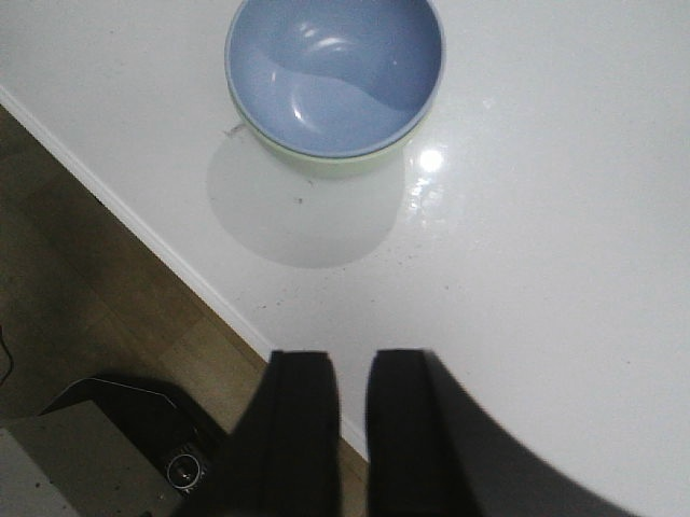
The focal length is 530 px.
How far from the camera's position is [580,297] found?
354 millimetres

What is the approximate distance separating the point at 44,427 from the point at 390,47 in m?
0.682

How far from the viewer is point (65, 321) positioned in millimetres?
1099

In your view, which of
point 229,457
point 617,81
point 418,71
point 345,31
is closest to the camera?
point 229,457

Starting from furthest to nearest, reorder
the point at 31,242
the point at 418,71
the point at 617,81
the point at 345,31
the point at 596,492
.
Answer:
the point at 31,242 → the point at 617,81 → the point at 345,31 → the point at 418,71 → the point at 596,492

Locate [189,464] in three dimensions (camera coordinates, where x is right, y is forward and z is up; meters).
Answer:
(-0.253, 0.890, -0.364)

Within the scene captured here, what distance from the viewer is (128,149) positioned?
1.256 feet

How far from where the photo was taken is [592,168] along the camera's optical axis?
0.390 m

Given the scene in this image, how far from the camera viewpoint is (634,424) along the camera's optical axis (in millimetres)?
326

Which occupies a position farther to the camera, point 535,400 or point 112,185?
point 112,185

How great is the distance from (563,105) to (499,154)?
0.228ft

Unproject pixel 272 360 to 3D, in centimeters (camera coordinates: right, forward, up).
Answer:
(-1.4, 10.7, -2.3)

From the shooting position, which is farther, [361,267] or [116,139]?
[116,139]

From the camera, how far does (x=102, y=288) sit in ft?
3.695

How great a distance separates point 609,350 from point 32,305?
111.8 cm

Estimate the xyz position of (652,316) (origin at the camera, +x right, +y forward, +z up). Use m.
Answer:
(0.204, 0.351, -0.046)

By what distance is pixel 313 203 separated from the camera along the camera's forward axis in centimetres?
37.3

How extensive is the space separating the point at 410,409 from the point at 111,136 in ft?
1.175

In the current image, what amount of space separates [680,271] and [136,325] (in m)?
0.995

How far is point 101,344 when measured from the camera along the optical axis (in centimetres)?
108.4

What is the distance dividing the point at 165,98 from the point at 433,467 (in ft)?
1.238

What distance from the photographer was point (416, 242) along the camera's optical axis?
36.4cm

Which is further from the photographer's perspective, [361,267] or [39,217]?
[39,217]
